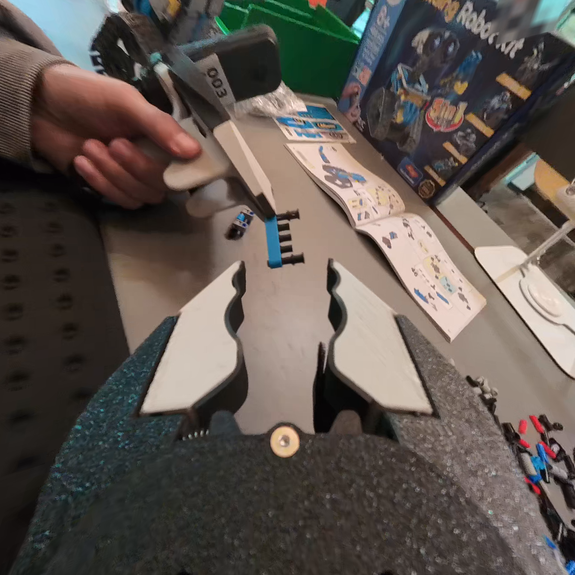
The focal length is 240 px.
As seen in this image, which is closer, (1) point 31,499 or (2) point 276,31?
(1) point 31,499

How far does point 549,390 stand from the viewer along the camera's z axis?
0.975 feet

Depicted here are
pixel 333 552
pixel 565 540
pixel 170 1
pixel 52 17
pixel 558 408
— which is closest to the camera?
pixel 333 552

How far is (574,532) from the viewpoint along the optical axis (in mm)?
206

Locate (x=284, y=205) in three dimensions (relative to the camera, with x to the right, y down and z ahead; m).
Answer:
(-0.004, -0.106, 0.312)

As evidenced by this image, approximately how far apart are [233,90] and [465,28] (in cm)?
35.2

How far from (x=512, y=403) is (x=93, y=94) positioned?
46.9 centimetres

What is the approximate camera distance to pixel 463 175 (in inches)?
15.61

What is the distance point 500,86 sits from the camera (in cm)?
31.7

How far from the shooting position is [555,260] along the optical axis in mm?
2270

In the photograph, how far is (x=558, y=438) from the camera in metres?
0.262

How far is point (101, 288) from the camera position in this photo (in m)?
0.175

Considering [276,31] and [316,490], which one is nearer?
[316,490]

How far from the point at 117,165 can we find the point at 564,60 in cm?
47.2

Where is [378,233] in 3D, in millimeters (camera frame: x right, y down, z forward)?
(122, -72, 324)

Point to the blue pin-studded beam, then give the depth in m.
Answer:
(274, 241), 0.153 m

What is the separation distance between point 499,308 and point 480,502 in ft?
1.358

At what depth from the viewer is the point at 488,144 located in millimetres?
349
